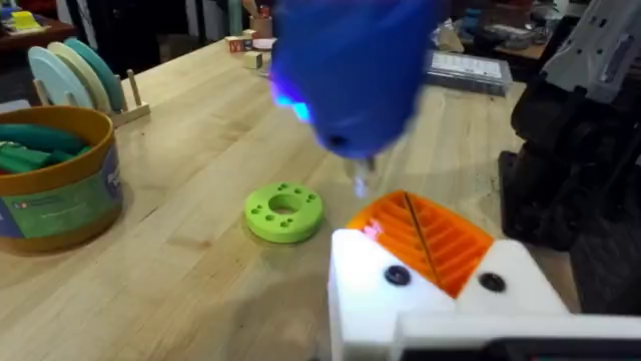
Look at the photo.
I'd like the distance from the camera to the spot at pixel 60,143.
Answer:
Around 390mm.
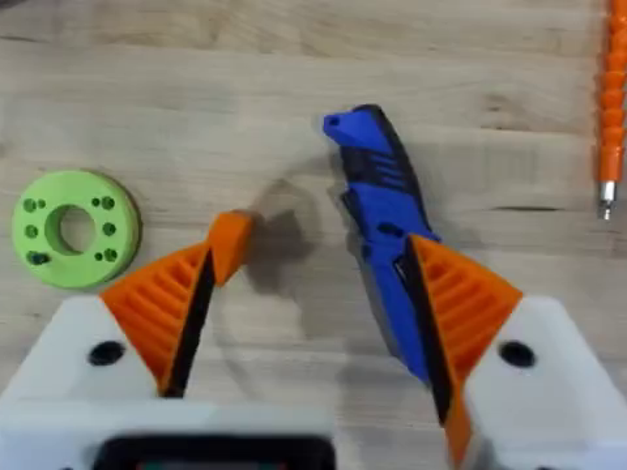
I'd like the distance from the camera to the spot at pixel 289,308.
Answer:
Around 373mm.
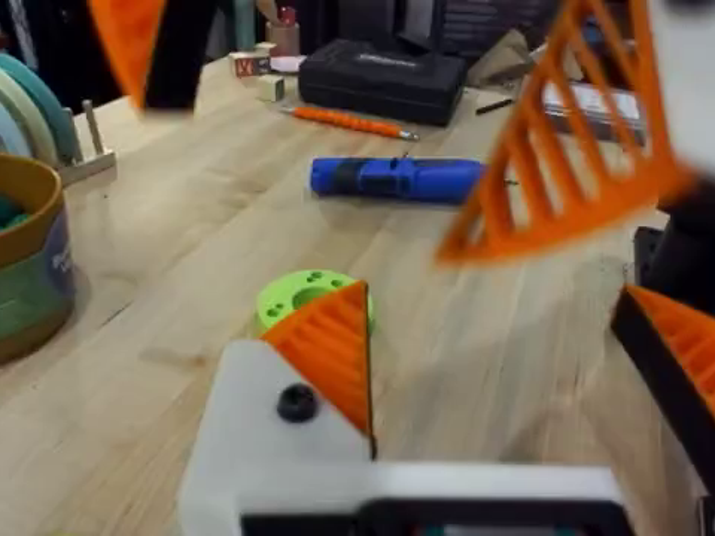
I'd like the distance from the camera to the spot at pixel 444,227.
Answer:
Around 556mm.
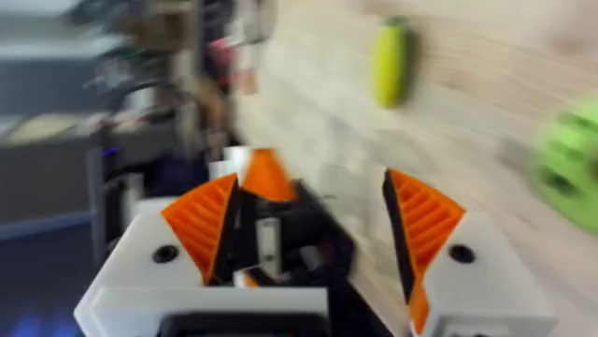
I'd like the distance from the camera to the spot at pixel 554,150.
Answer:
Around 224mm.
